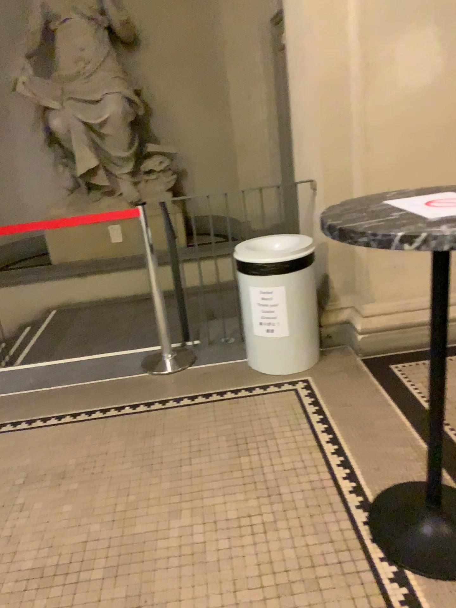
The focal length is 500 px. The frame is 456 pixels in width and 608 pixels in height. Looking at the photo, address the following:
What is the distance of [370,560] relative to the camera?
1.62 meters

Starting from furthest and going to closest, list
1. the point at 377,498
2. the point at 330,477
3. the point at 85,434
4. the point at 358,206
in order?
the point at 85,434 > the point at 330,477 > the point at 377,498 > the point at 358,206

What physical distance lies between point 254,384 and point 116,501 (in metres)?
1.04

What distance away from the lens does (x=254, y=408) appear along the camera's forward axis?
258cm

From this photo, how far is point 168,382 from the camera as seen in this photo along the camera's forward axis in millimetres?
2957

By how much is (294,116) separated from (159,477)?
6.74ft

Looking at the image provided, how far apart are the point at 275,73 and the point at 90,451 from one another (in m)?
3.85

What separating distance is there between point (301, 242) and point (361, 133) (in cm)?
66

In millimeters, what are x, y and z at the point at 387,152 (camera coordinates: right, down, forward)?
(861, -781, 2688)

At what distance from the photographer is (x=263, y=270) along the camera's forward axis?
2.69 meters

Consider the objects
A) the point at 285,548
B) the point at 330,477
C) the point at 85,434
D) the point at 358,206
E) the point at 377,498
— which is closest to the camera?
the point at 358,206

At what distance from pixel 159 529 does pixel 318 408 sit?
3.27ft

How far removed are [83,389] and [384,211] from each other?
220cm

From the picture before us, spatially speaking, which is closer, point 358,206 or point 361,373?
point 358,206

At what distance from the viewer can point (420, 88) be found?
8.43 feet

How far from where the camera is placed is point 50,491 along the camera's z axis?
2.14m

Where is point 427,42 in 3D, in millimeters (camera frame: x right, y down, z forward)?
(1006, -1277, 2508)

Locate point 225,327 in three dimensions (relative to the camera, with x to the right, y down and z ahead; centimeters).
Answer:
(-1, 21, 352)

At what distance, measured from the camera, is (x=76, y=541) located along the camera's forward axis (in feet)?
6.07

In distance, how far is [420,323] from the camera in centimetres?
292

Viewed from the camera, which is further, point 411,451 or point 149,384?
point 149,384

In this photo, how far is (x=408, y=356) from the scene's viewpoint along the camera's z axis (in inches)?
114

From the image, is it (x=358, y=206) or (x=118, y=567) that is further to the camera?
(x=118, y=567)
